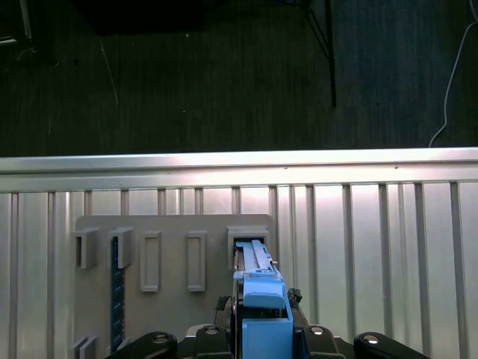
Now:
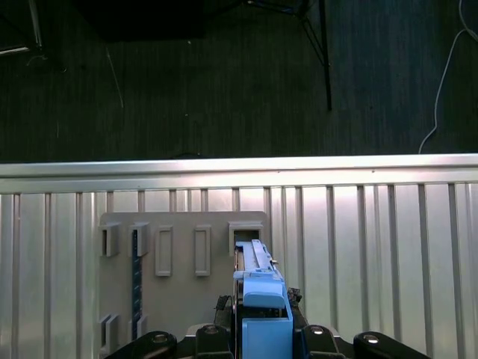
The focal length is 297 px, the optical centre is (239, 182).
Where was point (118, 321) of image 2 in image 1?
[96, 346]
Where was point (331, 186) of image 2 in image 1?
[348, 185]
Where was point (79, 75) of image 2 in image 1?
[72, 69]
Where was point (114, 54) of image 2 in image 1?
[109, 48]
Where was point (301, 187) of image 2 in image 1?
[313, 185]
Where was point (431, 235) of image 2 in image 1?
[466, 243]
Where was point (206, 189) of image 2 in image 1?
[201, 188]
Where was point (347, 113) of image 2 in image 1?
[353, 109]
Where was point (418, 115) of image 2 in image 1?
[427, 112]
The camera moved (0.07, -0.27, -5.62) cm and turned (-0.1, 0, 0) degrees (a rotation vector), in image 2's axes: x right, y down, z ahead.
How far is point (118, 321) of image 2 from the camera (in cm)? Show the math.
Same point in image 1: (96, 346)
Lens distortion: small
Without the rotation = (96, 346) rotated by (0.1, 0, 0) degrees = (96, 345)
Parallax in y = 345 - 321 = 24 px
Pixels from centre = 345 - 182 = 163 px
Depth = (focal length · move down - pixels from centre · move ahead) / parallax = (297 · (-0.27) - 163 · (-5.62)) / 24 = (-80.19 - (-916.06)) / 24 = 835.87 / 24 = 34.8 cm
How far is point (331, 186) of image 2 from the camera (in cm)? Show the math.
Same point in image 1: (348, 185)
Lens distortion: small
Without the rotation = (348, 185) rotated by (0.1, 0, 0) degrees = (348, 184)
Parallax in x = 348 - 331 = 17 px
Pixels from centre = 348 - 239 = 109 px
Depth = (focal length · move right - pixels from centre · move ahead) / parallax = (297 · 0.07 - 109 · (-5.62)) / 17 = (20.79 - (-612.58)) / 17 = 633.37 / 17 = 37.3 cm
